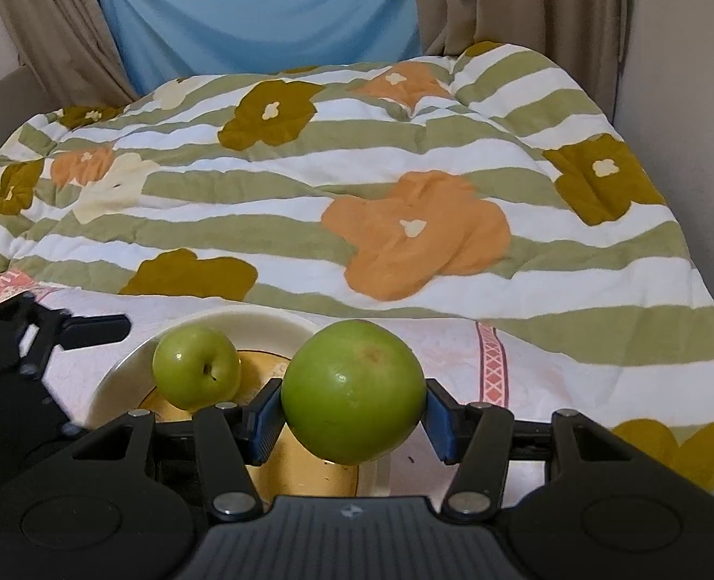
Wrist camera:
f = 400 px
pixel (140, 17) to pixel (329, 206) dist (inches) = 49.5
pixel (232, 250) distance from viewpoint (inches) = 23.7
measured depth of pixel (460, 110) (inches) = 28.4
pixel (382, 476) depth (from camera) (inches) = 6.7
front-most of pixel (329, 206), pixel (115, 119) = pixel (329, 206)
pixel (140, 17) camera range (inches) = 42.3
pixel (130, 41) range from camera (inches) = 45.2
